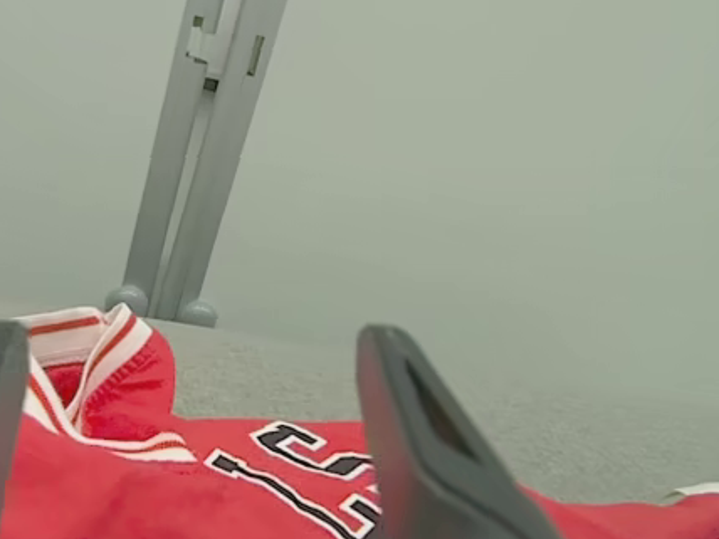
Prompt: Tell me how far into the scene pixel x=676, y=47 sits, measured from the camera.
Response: It's 86.3 centimetres away.

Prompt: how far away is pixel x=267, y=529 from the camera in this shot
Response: Pixel x=267, y=529 sits about 21.9 centimetres away.

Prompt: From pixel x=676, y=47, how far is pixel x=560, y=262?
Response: 22.9 centimetres or so.

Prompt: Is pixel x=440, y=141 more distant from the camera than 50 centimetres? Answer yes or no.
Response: Yes

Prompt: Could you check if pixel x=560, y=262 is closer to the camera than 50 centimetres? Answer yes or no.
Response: No

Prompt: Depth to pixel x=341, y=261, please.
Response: I'd estimate 84.4 centimetres.

